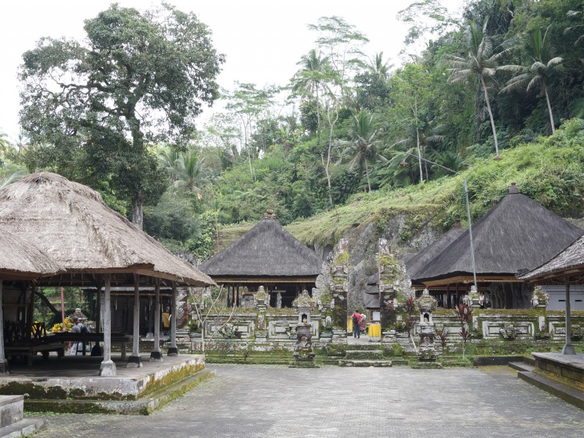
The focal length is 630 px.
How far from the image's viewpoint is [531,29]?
3950cm

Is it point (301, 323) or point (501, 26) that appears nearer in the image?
point (301, 323)

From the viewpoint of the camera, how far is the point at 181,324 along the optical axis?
2064 centimetres

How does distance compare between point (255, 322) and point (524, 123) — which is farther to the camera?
point (524, 123)

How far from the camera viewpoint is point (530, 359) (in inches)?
655

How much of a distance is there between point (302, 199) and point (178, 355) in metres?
39.5

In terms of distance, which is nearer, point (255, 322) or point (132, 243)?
point (132, 243)

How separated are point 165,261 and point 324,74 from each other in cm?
4611

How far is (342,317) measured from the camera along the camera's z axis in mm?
20041

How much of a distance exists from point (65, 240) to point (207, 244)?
33973 mm

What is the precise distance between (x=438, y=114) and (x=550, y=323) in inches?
1319

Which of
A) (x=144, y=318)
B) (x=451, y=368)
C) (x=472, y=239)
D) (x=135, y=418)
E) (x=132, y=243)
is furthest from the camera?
(x=144, y=318)

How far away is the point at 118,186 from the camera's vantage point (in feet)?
93.7

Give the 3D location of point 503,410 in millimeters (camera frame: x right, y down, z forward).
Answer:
(3416, 3099, 10211)

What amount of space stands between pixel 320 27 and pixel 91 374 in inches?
2103

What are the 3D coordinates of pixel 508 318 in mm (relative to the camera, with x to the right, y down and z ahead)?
(6841, 3147, 19969)

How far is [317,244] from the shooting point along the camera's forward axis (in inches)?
1660

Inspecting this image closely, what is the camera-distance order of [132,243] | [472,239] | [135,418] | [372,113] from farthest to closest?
[372,113] → [472,239] → [132,243] → [135,418]

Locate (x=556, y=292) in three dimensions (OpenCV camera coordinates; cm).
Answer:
(967, 269, 2311)

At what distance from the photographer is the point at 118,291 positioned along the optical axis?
23330 mm

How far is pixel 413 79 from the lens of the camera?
178 feet

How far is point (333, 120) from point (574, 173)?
101ft

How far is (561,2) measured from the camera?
3673 cm
